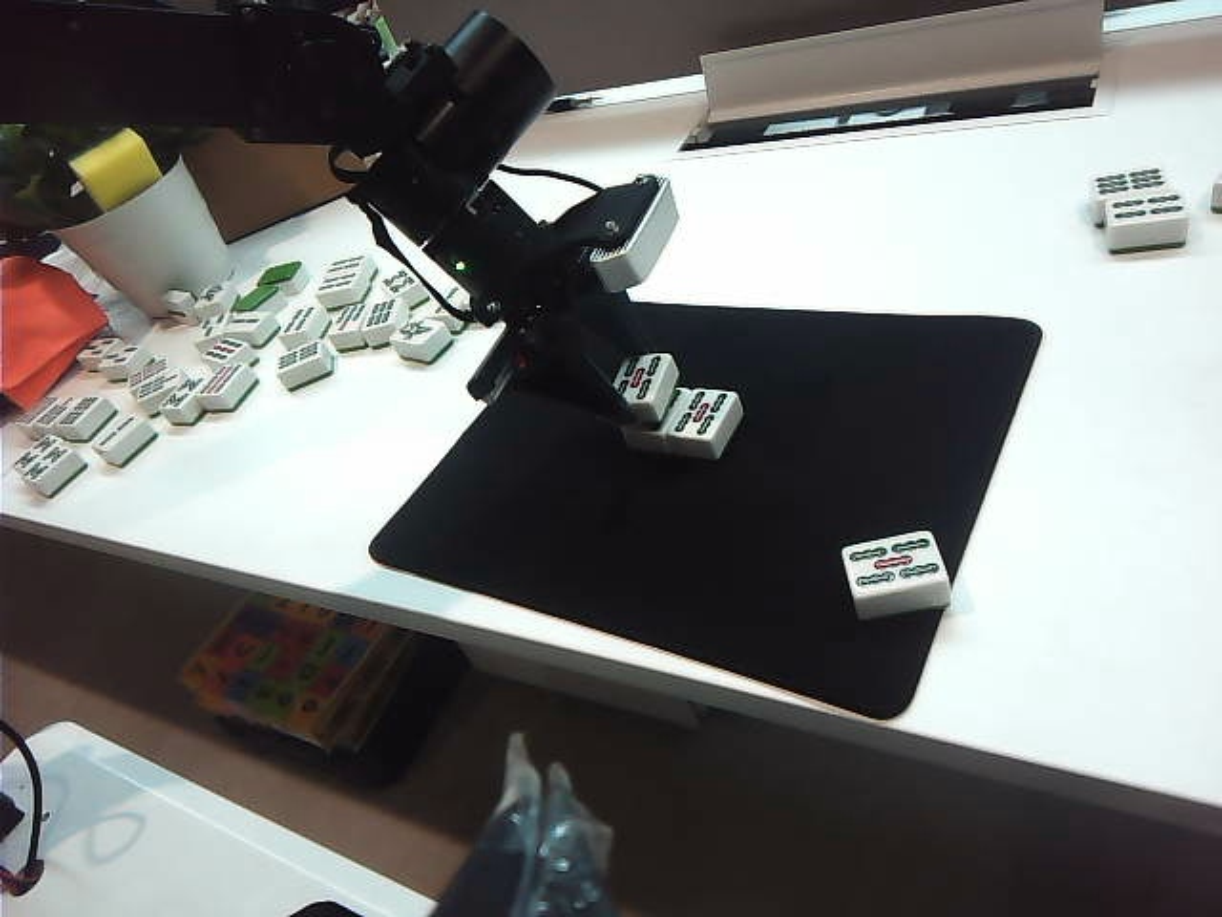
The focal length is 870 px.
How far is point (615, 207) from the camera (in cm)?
45.5
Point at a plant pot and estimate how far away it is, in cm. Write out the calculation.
Position in the image: (159, 243)
Edge pixels: (105, 276), (210, 214)
Span in the image = sqrt((210 - 105)^2 + (276 - 214)^2) = 122 px
Real span ≈ 12.9 cm
Distance from the camera = focal length * real span / span in the image = 870 * 12.9 / 122 = 92.0 cm
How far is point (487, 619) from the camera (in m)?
0.511
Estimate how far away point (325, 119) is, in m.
0.433
